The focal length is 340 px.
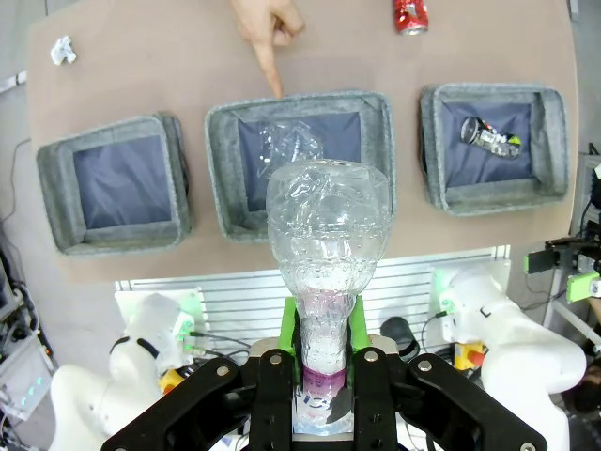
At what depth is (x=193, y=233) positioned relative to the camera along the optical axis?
620 millimetres

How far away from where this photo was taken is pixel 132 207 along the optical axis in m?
0.596

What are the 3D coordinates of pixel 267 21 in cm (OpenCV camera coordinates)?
(-4.9, -27.8, 39.1)

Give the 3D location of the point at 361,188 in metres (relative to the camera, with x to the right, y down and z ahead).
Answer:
(0.023, -0.017, 0.133)

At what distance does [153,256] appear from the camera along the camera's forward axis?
0.633 m

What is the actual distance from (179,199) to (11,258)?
1.970m

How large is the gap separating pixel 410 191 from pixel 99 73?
0.634 meters

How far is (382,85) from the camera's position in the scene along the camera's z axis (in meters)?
0.545

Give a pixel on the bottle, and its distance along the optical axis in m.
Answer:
(328, 236), 0.127 m

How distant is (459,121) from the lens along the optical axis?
0.558 metres

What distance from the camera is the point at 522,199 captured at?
1.867 ft

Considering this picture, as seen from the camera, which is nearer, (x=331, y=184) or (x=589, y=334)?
(x=331, y=184)

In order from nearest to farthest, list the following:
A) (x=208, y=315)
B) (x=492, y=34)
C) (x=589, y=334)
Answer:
(x=492, y=34), (x=208, y=315), (x=589, y=334)

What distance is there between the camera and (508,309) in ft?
2.091

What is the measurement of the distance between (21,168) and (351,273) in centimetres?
208.7

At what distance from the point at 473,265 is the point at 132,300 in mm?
900

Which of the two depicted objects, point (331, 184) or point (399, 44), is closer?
point (331, 184)

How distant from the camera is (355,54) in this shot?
52.6 cm
